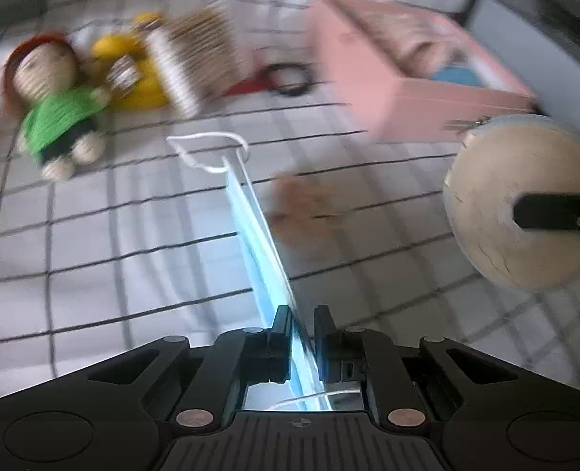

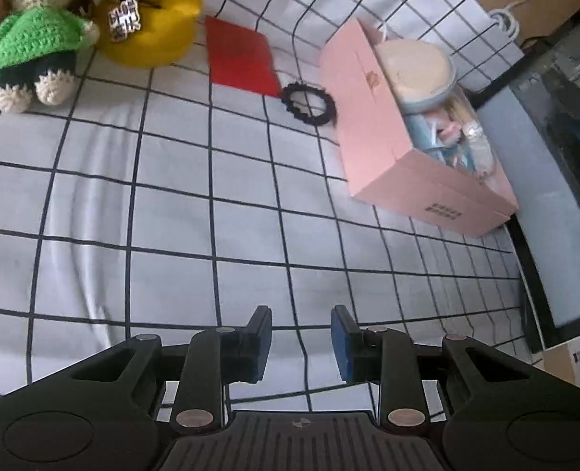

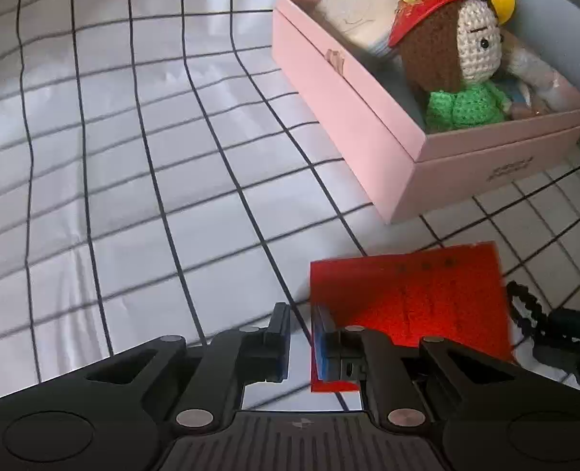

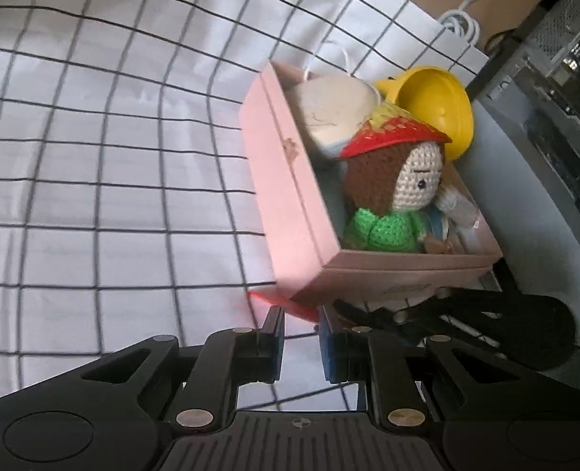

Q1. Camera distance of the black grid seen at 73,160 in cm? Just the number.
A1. 21.5

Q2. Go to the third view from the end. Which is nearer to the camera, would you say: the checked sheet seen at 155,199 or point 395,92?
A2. checked sheet seen at 155,199

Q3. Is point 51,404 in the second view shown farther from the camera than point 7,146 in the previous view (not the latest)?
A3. no

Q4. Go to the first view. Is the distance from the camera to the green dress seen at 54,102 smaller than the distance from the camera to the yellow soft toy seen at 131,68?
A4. yes

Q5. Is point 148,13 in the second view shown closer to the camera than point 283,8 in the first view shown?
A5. yes

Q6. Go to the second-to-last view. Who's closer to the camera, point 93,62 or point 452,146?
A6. point 452,146

